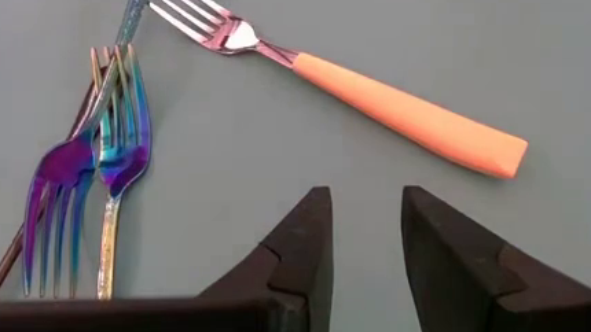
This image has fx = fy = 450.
A string stretched from the spot at pixel (580, 244) to the spot at pixel (571, 80) would measure 7.8 cm.
When the spot at pixel (186, 184) and the spot at pixel (580, 244) are compared by camera distance, the farther is the spot at pixel (186, 184).
From the camera, the spot at pixel (571, 80) is more distant than the spot at pixel (282, 225) by 11.6 cm.
The camera is separated from the spot at pixel (293, 151) by 20.7 cm.
For the spot at pixel (183, 221) versus the spot at pixel (14, 83), closer to the camera is the spot at pixel (183, 221).
